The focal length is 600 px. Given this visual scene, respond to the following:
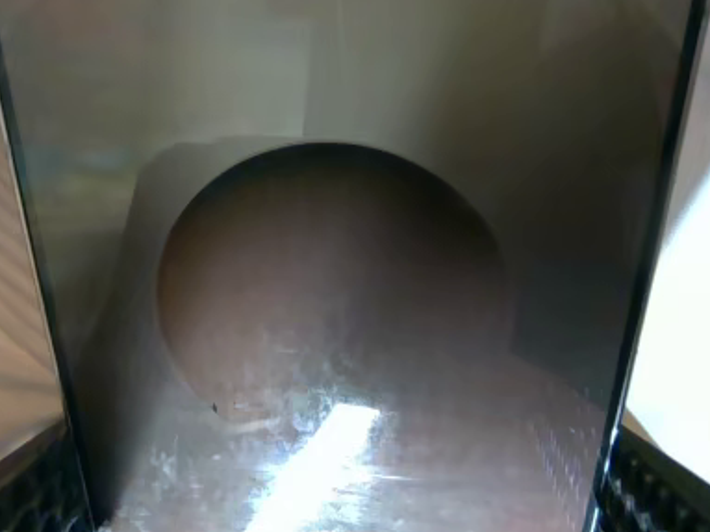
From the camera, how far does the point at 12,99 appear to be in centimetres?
7.3

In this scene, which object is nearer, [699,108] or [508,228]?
[508,228]

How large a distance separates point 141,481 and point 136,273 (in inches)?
1.35

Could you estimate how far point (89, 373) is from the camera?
86 mm

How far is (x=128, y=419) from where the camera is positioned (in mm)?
89

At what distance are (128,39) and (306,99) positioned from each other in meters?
0.022

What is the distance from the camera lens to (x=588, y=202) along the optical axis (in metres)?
0.074

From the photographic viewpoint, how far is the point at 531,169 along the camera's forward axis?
73 mm

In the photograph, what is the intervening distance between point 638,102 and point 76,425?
0.087 m

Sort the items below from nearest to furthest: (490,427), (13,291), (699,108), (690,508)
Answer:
(690,508) → (490,427) → (13,291) → (699,108)

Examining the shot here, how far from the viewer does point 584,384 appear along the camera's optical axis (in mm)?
84

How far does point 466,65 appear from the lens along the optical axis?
0.068 metres

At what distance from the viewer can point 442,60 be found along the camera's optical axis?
6.9 cm

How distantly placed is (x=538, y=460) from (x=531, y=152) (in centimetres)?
4.6

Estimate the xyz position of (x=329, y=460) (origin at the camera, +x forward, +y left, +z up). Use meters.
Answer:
(0.091, 0.004, -0.029)

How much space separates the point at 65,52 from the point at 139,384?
0.150 feet

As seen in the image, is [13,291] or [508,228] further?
[13,291]

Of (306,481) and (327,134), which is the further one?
(306,481)

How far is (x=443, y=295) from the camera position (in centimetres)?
8.0

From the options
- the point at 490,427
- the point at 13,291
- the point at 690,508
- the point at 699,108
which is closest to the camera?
the point at 690,508

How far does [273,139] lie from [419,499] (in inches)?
2.30

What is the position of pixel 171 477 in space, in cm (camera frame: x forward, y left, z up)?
(9.3, 2.8, -3.2)

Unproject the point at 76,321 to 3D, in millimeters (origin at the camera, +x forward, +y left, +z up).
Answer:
(84, 39, -8)
